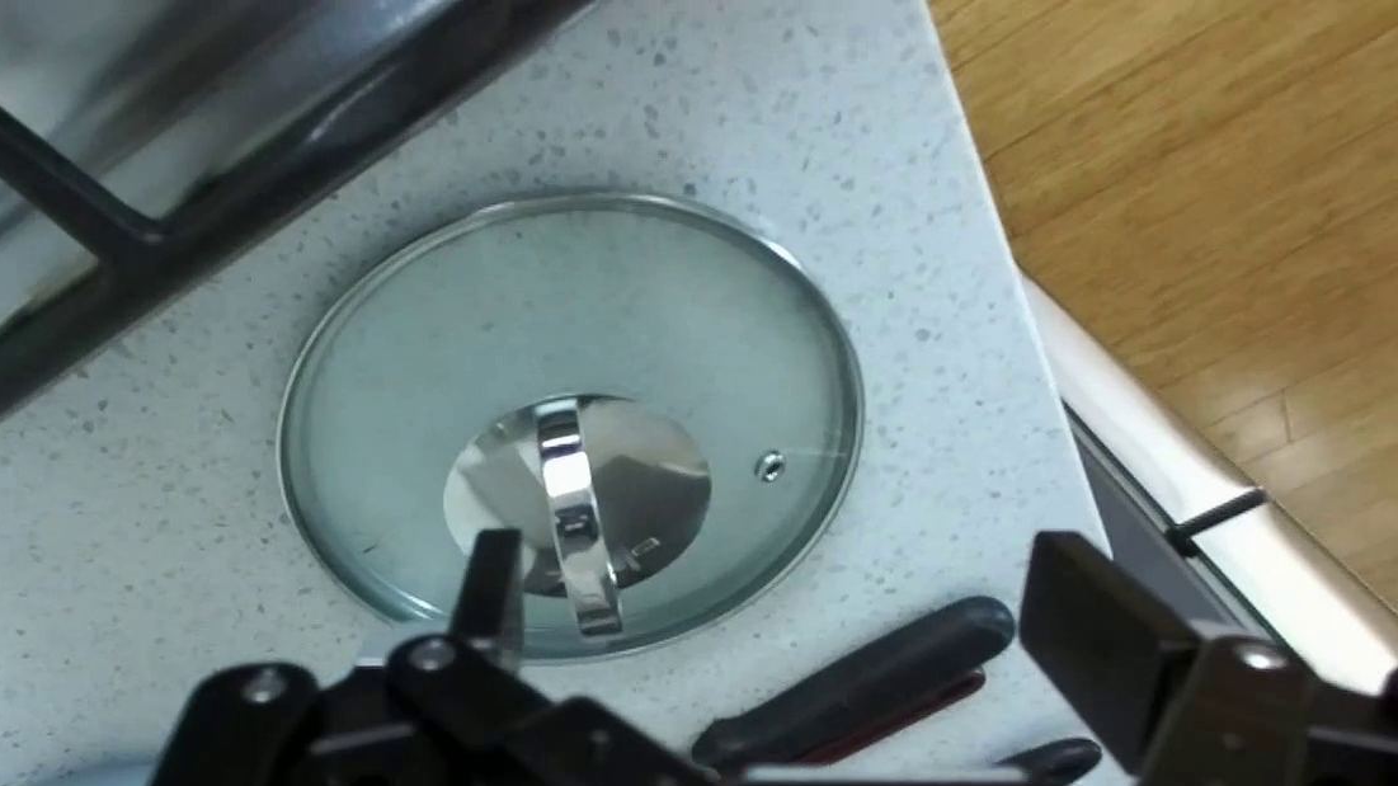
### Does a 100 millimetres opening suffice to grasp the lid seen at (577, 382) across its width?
no

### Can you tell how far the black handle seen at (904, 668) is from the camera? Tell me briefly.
Maybe 349 millimetres.

